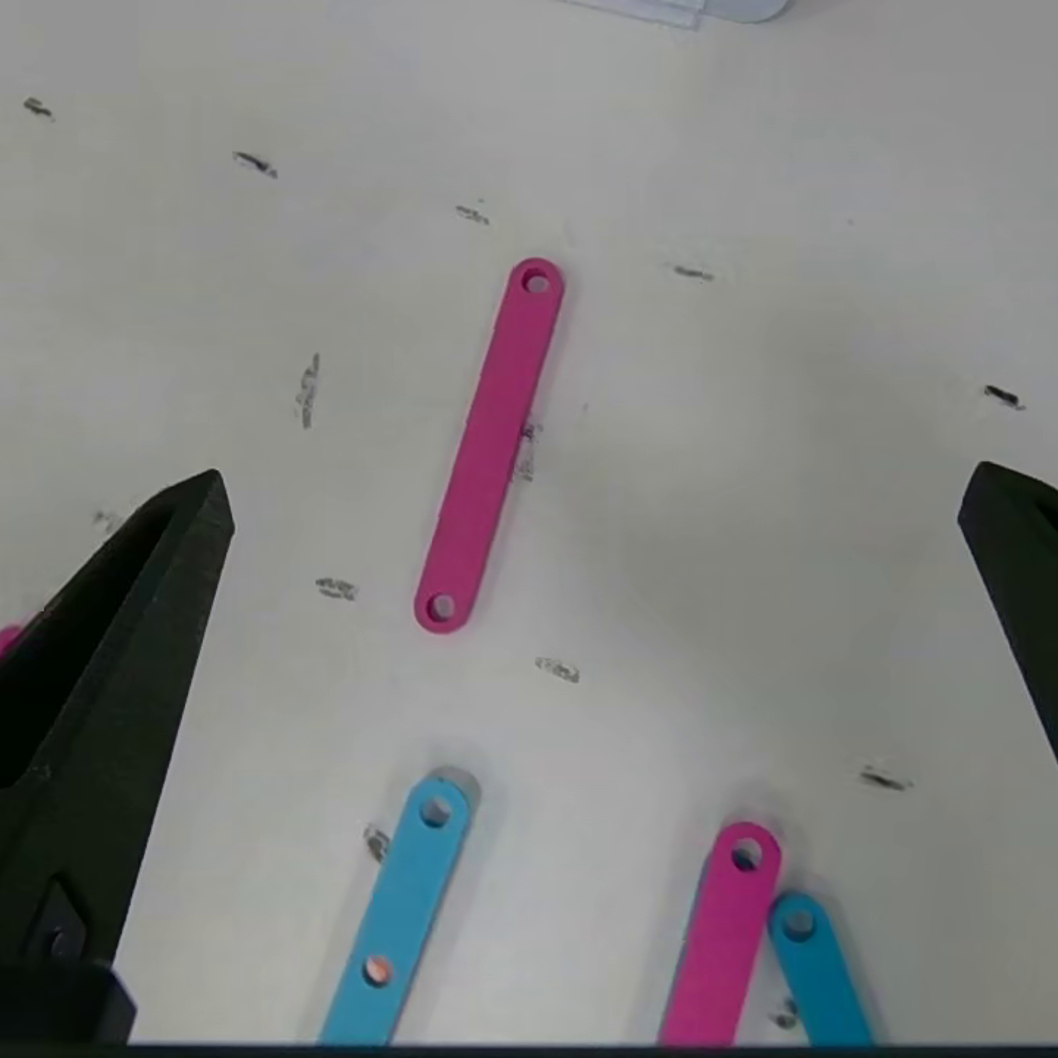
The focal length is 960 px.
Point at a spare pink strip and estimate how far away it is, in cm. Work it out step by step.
Position in the image: (488, 444)
Endpoints: (436, 632), (543, 259)
Span in the image = sqrt((543 - 436)**2 + (632 - 259)**2) = 388 px
Real span ~ 12.9 cm
Depth = focal length * real span / span in the image = 960 * 12.9 / 388 = 31.9 cm
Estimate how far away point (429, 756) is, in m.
0.304
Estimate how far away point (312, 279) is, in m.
0.334
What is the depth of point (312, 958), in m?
0.298
